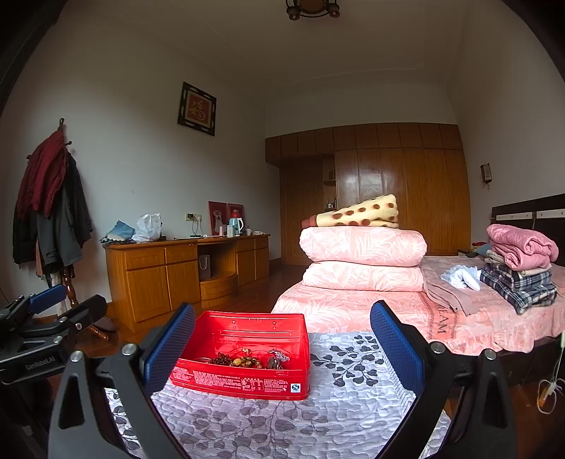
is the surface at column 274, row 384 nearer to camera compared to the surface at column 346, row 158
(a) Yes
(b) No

a

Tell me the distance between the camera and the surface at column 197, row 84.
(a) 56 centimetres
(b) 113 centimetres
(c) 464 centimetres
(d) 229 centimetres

d

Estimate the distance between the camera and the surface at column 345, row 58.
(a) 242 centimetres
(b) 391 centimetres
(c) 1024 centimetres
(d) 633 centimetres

a

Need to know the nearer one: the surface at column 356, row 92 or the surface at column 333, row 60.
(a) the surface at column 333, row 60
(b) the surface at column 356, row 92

a

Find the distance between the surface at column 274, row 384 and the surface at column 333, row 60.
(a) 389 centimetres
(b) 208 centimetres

a

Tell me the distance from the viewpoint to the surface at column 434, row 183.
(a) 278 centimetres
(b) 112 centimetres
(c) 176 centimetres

a

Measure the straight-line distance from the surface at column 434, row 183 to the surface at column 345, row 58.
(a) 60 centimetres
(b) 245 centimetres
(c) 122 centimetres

b

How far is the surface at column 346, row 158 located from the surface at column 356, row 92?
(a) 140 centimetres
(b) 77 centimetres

a

